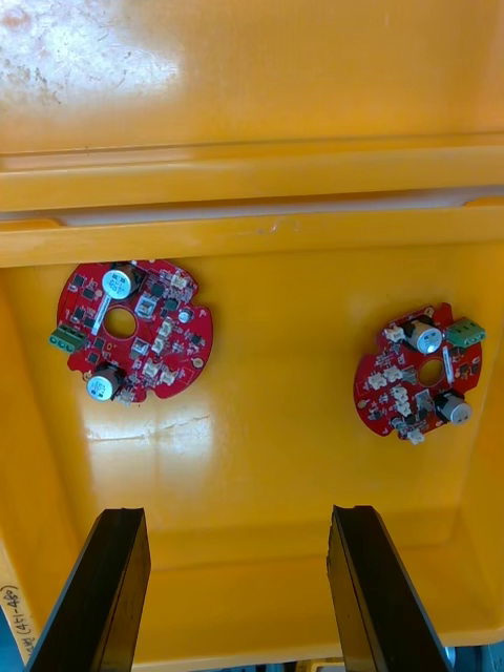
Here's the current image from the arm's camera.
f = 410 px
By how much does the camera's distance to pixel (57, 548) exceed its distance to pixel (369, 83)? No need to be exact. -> 86 mm
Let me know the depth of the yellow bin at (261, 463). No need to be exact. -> 295 mm
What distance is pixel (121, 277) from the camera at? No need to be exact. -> 211 mm
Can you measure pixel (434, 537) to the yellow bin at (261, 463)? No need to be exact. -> 168 mm
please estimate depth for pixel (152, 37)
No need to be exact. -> 190 mm
